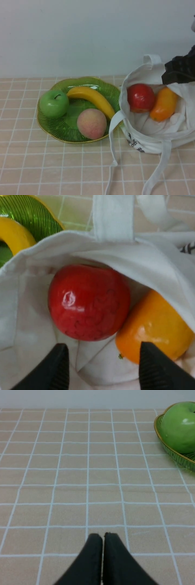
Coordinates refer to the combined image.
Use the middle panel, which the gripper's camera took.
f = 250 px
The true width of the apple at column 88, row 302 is 72 mm.
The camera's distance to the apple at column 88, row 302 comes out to 195 mm.
